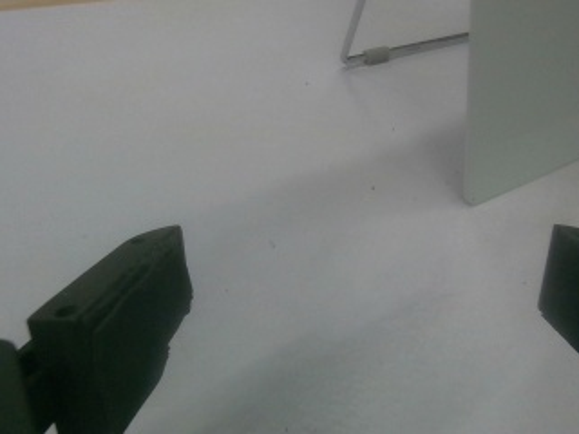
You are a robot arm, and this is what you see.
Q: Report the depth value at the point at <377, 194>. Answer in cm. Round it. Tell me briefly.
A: Roughly 19 cm from the viewpoint.
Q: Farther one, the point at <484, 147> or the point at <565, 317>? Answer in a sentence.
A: The more distant is the point at <484, 147>.
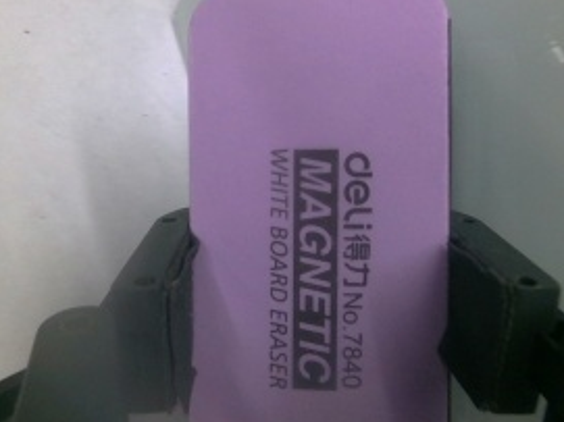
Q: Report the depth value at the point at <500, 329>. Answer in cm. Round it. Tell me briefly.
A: Roughly 7 cm from the viewpoint.
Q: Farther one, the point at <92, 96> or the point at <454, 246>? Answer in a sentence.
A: The more distant is the point at <92, 96>.
